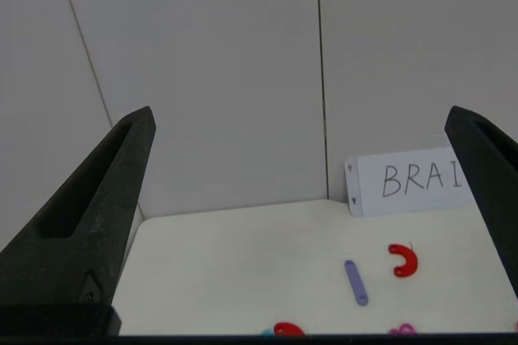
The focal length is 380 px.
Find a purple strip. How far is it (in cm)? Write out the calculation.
Position in the image: (362, 298)
Edges: (348, 260), (364, 305)
Span in pixels = sqrt((364 - 348)^2 + (305 - 260)^2) = 48 px
Real span ≈ 7.8 cm
Depth = focal length * real span / span in pixels = 380 * 7.8 / 48 = 61.8 cm
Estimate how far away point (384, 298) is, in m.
0.575
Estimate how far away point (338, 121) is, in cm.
70.6
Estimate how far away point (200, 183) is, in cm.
76.5
